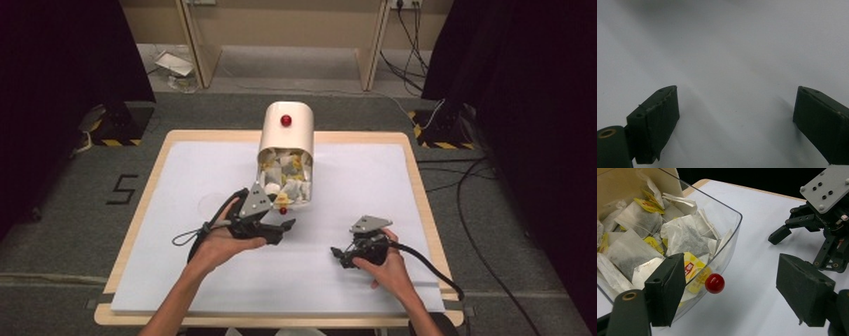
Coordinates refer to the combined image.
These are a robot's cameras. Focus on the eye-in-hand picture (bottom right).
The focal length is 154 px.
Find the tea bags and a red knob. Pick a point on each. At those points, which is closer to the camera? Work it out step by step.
Tea bags: at (636, 244), depth: about 15.6 cm
Red knob: at (715, 283), depth: about 12.8 cm
Comparison: 12.8 < 15.6
Answer: red knob
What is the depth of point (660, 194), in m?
0.192
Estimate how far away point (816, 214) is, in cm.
21.4
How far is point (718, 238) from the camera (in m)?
0.172
